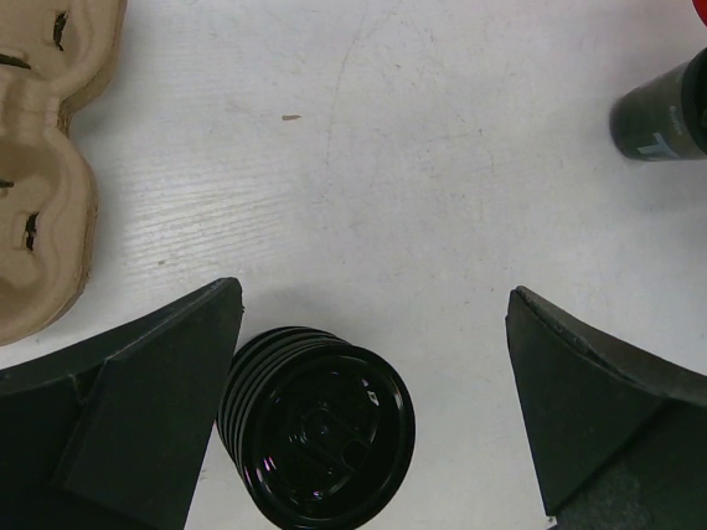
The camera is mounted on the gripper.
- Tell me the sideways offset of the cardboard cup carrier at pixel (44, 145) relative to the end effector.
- 0.154 metres to the left
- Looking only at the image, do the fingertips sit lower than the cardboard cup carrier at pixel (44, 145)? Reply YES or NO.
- YES
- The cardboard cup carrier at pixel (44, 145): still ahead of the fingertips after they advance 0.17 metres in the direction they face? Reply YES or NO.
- NO
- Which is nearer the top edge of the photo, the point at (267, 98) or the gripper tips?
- the point at (267, 98)
